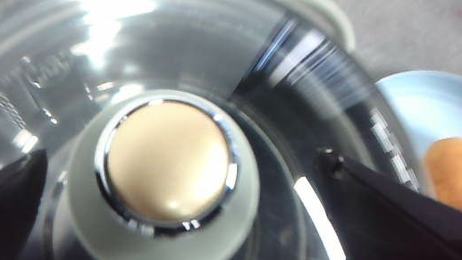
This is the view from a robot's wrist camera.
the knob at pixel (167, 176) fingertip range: 8 mm
